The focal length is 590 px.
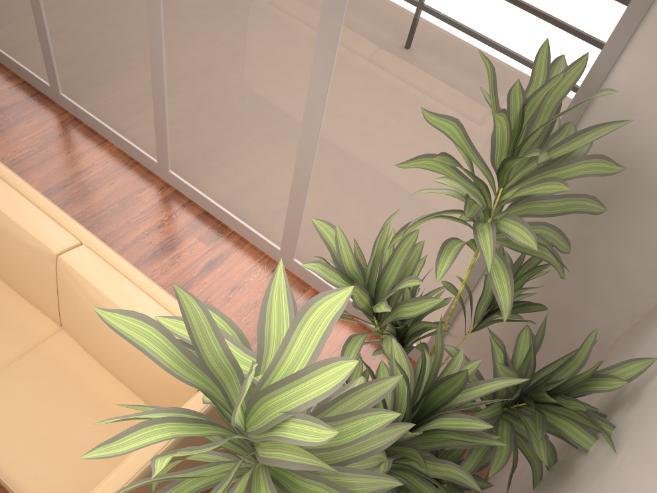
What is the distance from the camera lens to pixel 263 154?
3125 millimetres

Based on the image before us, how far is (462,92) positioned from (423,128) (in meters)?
0.24

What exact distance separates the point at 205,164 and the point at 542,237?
2.26 m

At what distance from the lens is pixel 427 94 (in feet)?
7.68

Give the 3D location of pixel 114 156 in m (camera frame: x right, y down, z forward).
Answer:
(-1.42, -0.59, 3.95)

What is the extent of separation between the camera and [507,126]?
1589mm

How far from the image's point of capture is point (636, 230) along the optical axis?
212cm

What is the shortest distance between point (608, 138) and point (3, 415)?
2.47 m

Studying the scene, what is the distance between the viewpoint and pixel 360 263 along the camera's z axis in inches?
74.7

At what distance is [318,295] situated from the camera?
0.90 metres

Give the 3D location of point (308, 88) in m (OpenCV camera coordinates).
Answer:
(-0.09, -0.69, 2.69)

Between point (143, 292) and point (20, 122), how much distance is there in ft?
7.76

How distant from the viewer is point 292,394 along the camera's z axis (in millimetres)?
877

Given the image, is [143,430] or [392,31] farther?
[392,31]

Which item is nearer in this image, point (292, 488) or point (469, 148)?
point (292, 488)

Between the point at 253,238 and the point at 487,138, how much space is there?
68.3 inches

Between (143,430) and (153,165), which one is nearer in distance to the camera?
(143,430)

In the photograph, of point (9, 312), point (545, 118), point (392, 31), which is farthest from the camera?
point (9, 312)

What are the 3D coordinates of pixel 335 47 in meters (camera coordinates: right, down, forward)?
(0.03, -0.80, 2.48)

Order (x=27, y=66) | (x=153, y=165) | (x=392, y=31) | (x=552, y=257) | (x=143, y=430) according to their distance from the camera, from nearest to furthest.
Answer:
1. (x=143, y=430)
2. (x=552, y=257)
3. (x=392, y=31)
4. (x=153, y=165)
5. (x=27, y=66)

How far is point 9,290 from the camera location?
106 inches

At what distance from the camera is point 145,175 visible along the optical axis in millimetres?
3881

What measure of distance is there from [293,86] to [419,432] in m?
1.80
